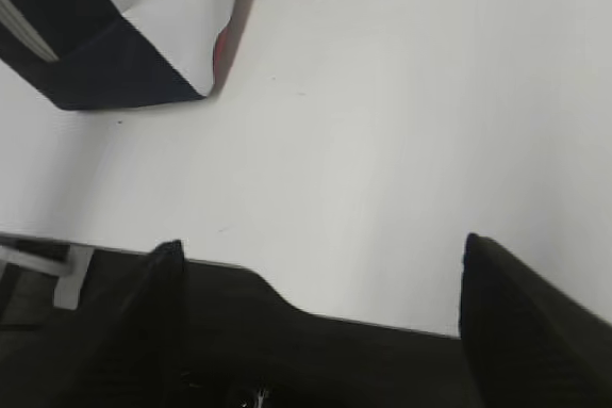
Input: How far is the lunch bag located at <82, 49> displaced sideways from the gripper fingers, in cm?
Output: 15.9 centimeters to the left
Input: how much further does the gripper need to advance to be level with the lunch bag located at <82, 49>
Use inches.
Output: 10.4 inches
